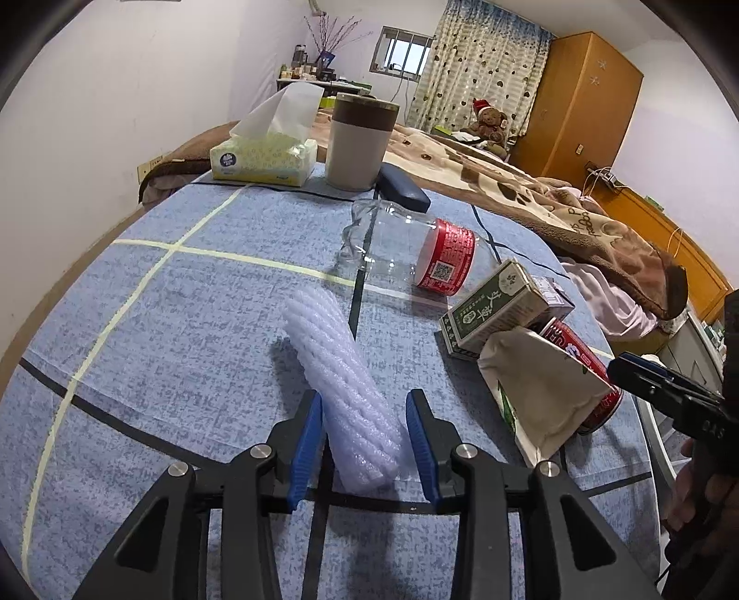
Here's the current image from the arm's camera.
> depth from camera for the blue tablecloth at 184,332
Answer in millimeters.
155 millimeters.
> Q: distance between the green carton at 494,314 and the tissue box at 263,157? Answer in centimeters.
32.4 centimeters.
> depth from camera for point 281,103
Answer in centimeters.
26.4 centimeters.
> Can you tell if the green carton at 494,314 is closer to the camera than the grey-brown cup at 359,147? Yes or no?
Yes.
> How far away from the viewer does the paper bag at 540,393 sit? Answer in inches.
6.4 inches.
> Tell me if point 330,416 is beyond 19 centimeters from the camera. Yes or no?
No.
